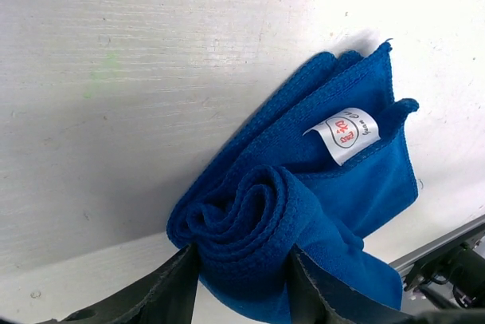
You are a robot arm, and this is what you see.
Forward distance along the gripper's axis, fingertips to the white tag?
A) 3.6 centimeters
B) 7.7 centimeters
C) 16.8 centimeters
A
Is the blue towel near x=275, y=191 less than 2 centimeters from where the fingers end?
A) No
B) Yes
A
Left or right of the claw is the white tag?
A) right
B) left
A
